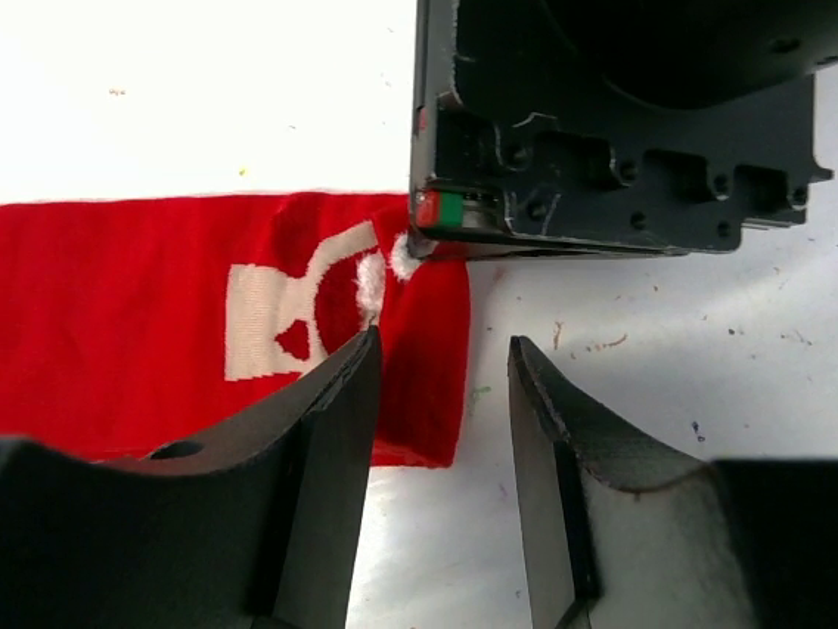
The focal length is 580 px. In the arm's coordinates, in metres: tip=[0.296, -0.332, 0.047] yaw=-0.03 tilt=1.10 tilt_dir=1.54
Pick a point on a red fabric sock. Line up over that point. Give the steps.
Red fabric sock: pixel (152, 318)
Spot straight below the gripper: (446, 353)
Gap right in the picture ≈ -0.091 m
Gap up in the picture ≈ 0.009 m
Picture right, in the arm's axes = (cos(yaw), sin(yaw)) = (cos(-0.03), sin(-0.03)) = (1.000, -0.030)
Picture up, in the arm's axes = (-sin(yaw), cos(yaw)) = (0.030, 1.000)
Move = gap right × picture right + gap up × picture up = -0.091 × (1.000, -0.030) + 0.009 × (0.030, 1.000) = (-0.091, 0.012) m
Goal = tip + move = (0.296, -0.332) + (-0.091, 0.012) = (0.205, -0.320) m
Length of the move = √((-0.091)² + 0.012²) = 0.092 m
Lined up to begin with (within 0.02 m)? 0.092 ≥ 0.02, so no
